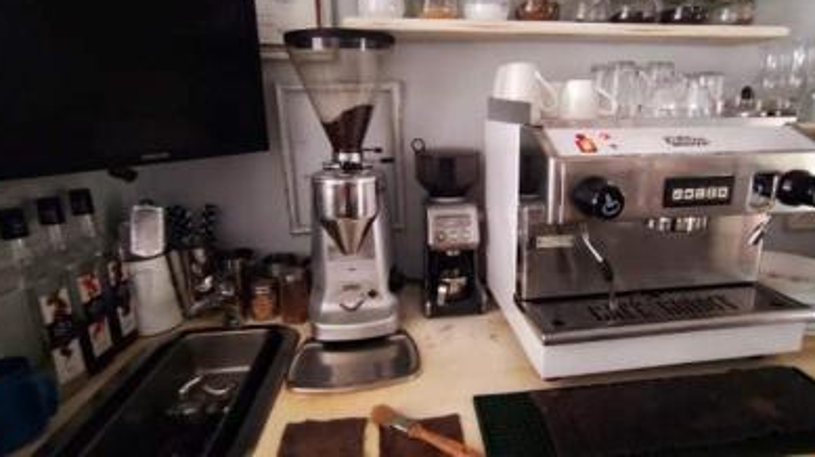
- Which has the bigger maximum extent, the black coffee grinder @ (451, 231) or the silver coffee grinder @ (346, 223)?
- Judging true size, the larger of the black coffee grinder @ (451, 231) and the silver coffee grinder @ (346, 223) is the silver coffee grinder.
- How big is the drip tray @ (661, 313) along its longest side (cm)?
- The estimated length of the drip tray @ (661, 313) is 46.9cm.
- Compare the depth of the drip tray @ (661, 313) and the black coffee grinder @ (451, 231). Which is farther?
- Of the drip tray @ (661, 313) and the black coffee grinder @ (451, 231), the one with the larger depth is the black coffee grinder.
